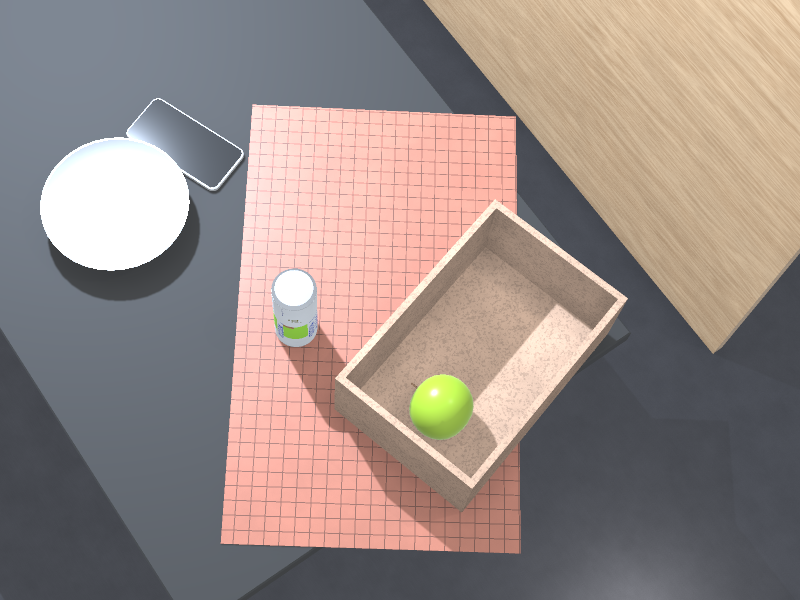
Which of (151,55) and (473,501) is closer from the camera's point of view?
(473,501)

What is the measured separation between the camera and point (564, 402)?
7.550 ft

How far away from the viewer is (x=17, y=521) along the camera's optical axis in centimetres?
217.6

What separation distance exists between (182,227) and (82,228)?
5.35 inches

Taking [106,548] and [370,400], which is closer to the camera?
[370,400]

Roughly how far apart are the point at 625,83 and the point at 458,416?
772 mm

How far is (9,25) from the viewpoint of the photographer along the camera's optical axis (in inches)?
71.00

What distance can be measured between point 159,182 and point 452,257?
0.410m

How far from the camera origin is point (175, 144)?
1741 mm

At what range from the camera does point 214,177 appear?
5.663 feet

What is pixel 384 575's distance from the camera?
85.63 inches

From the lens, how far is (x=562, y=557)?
2.201 meters

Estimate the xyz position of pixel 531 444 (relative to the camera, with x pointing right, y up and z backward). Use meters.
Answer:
(0.225, -0.247, -2.270)

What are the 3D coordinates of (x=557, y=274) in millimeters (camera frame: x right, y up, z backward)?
(194, 31, -1630)

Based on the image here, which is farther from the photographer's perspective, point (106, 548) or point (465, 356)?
point (106, 548)

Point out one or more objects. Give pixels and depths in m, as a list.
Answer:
- bowl (114, 203): 1.709 m
- can (294, 307): 1.531 m

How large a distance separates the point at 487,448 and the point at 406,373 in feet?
0.448

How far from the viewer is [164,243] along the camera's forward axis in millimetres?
1671
